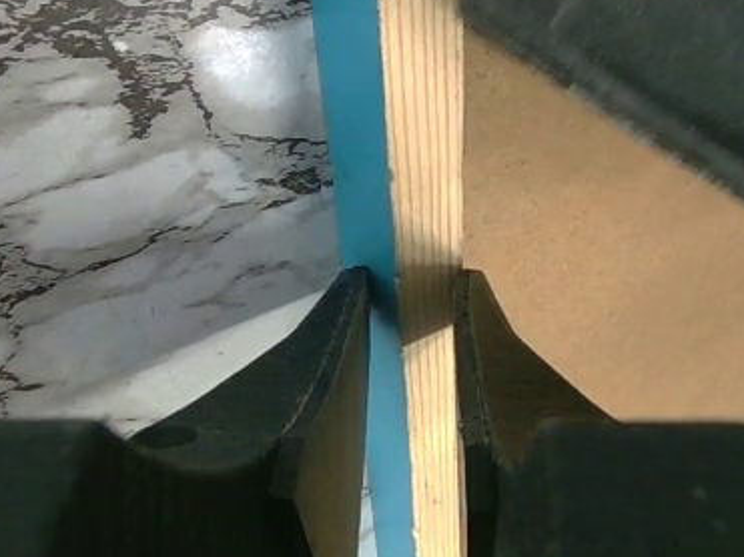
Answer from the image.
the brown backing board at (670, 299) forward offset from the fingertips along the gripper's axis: 0.041 m
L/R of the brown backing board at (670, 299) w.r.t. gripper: right
